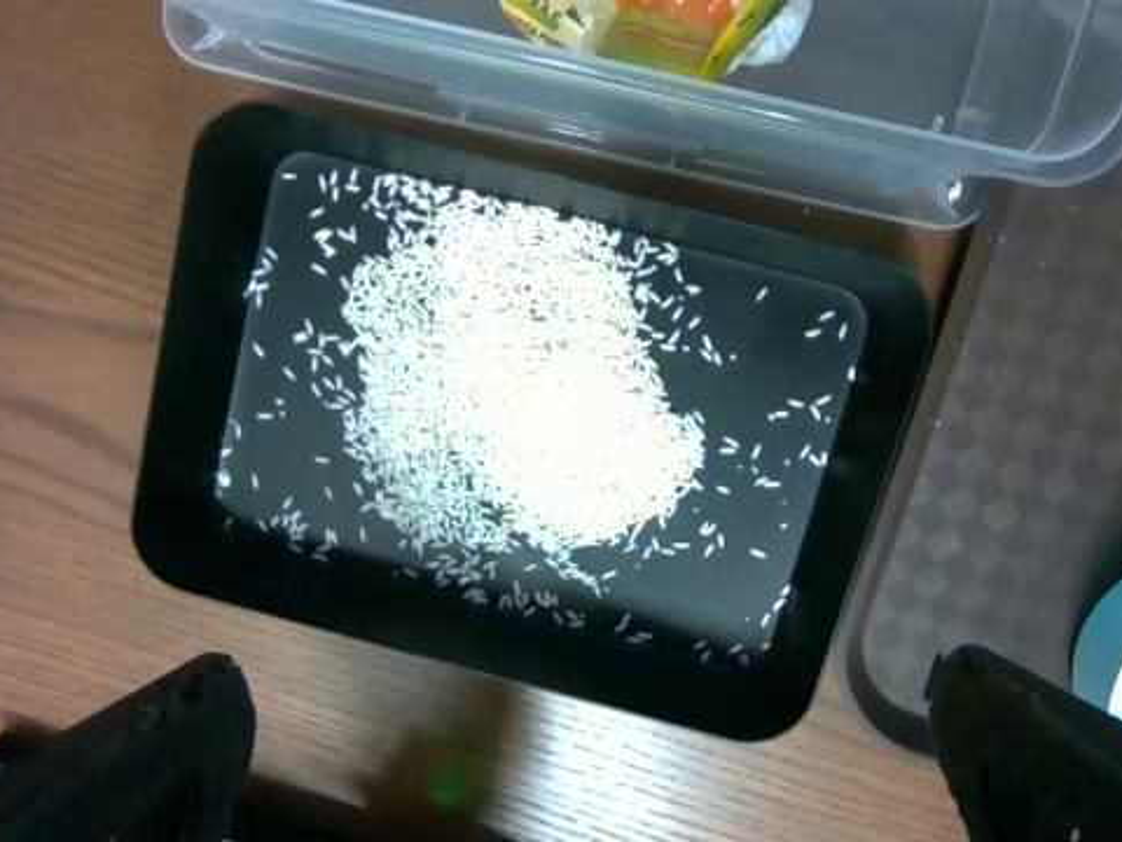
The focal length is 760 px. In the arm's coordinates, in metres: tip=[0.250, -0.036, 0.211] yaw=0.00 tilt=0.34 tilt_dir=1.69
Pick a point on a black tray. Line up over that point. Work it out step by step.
Black tray: pixel (735, 698)
Where the gripper would land: (601, 439)
Error right in the picture ≈ 0.056 m
Error up in the picture ≈ -0.106 m
Picture right, in the arm's axes = (cos(yaw), sin(yaw)) = (cos(0.00), sin(0.00)) = (1.000, 0.000)
Picture up, in the arm's axes = (-sin(yaw), cos(yaw)) = (0.000, 1.000)
Move = error right × picture right + error up × picture up = 0.056 × (1.000, 0.000) + (-0.106) × (0.000, 1.000) = (0.056, -0.106) m
Target = tip + move = (0.250, -0.036) + (0.056, -0.106) = (0.306, -0.142) m
Length of the move = √(0.056² + (-0.106)²) = 0.120 m
Lined up already (within 0.02 m)? 0.120 ≥ 0.02, so no
